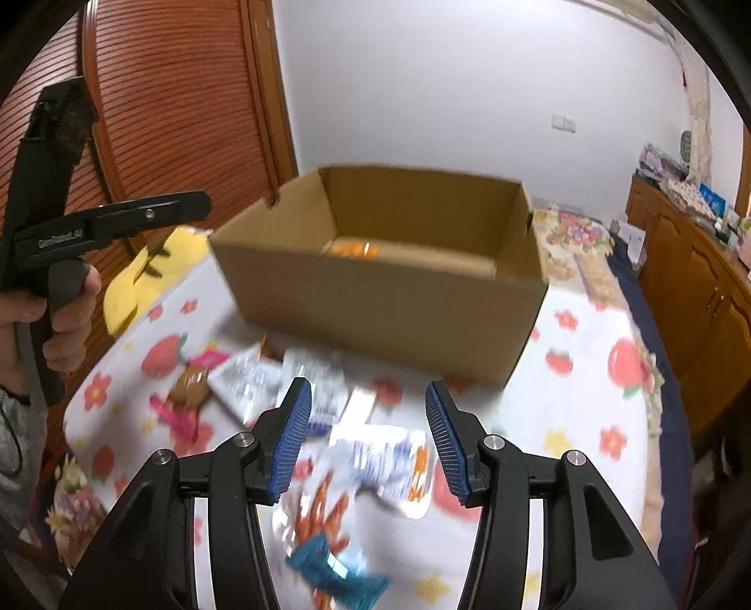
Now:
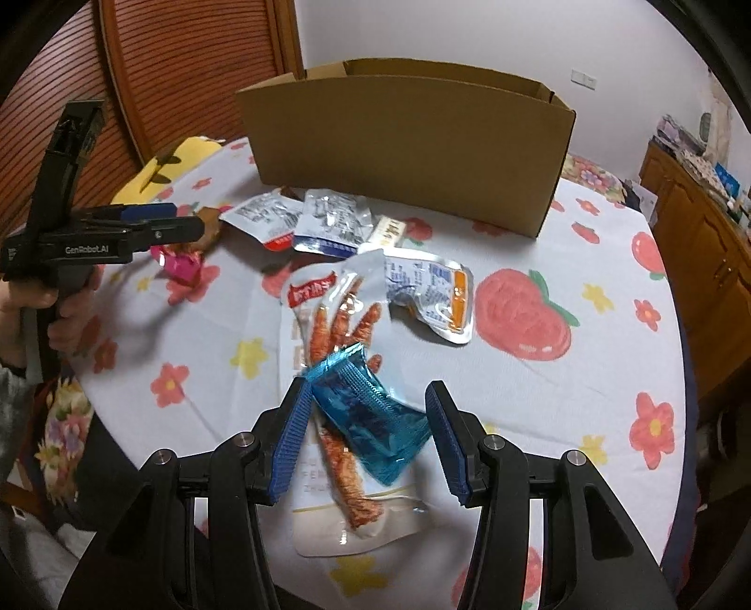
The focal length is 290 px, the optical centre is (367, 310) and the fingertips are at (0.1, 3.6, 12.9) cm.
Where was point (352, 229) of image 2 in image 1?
[327, 404]
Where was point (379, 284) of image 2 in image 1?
[347, 478]
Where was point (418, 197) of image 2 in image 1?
[389, 355]
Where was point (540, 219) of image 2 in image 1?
[511, 368]
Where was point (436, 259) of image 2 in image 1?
[401, 437]
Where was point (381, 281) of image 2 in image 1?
[349, 475]
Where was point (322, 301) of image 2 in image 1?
[302, 489]
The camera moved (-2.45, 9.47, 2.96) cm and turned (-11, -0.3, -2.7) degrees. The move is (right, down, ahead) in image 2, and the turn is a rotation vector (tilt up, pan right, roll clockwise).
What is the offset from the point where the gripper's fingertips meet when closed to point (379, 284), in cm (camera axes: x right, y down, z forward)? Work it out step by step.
In image 1: (347, 478)
Lens distortion: too large to triangulate
Depth by eye ≈ 17.0 cm
Right of the camera = (x − centre x) × depth / focal length = (379 − 367) × 17.0 / 290 = 0.7 cm
Down from the camera = (y − centre y) × depth / focal length = (284 − 310) × 17.0 / 290 = -1.5 cm
Offset = (right, down, depth) − fingertips = (0.7, -1.5, 17.0) − (0.1, 3.6, 12.9) = (0.6, -5.1, 4.1) cm
Between the fingers? no
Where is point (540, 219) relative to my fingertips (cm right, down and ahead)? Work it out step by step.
In image 1: (511, 368)
Lens distortion: too large to triangulate
Depth by eye ≈ 20.4 cm
Right of the camera ≈ 14.6 cm
Down from the camera ≈ -7.7 cm
Offset = (right, down, depth) − fingertips = (14.6, -7.7, 20.4) − (0.1, 3.6, 12.9) = (14.5, -11.3, 7.5) cm
Between the fingers? no
